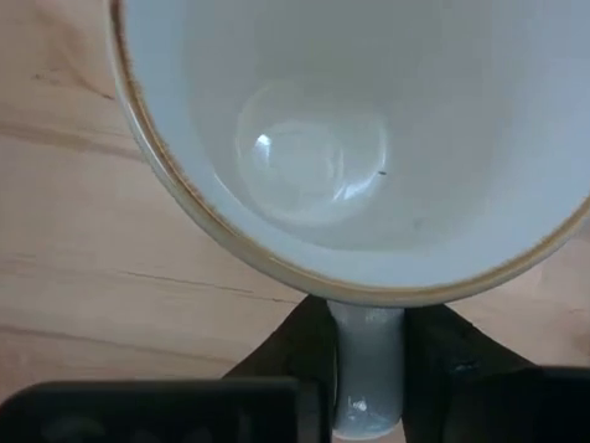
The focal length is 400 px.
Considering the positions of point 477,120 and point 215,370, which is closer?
point 477,120

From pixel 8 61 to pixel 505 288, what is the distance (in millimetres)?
242

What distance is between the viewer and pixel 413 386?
7.3 cm

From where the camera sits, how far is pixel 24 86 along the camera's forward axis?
169mm

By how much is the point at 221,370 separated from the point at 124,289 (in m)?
0.05

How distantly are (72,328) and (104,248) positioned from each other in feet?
0.12

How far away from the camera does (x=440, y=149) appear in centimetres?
10.3

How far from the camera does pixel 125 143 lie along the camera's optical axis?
173 mm

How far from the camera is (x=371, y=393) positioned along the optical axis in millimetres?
80

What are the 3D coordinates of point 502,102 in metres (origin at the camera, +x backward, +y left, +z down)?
(-0.095, -0.050, -0.029)

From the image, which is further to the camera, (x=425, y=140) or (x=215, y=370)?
(x=215, y=370)

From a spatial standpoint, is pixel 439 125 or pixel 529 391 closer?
pixel 529 391

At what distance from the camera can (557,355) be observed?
195 mm

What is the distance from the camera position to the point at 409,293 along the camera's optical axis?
0.06 m

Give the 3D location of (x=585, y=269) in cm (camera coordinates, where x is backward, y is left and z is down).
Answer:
(-19.7, -14.9, 2.5)

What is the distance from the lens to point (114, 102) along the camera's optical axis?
0.566 ft

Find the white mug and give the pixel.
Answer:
(376,135)

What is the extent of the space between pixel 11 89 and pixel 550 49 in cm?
19.2
